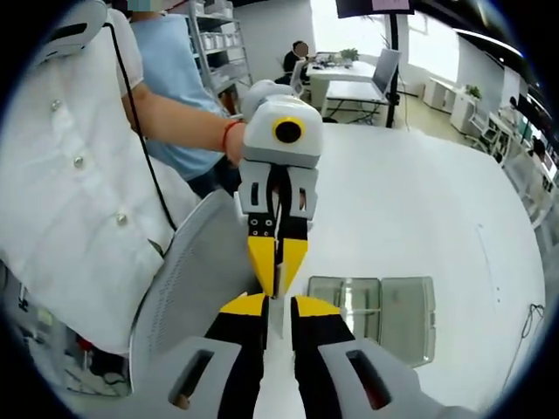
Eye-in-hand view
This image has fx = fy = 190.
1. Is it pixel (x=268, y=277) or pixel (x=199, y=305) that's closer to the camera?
Pixel (x=268, y=277).
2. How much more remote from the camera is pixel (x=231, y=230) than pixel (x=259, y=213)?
About 6.1 inches.
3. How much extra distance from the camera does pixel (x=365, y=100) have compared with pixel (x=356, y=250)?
About 10.4 inches.
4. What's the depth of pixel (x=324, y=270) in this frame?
About 12.6 inches.
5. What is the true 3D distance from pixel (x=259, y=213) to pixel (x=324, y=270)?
About 8.7 inches.
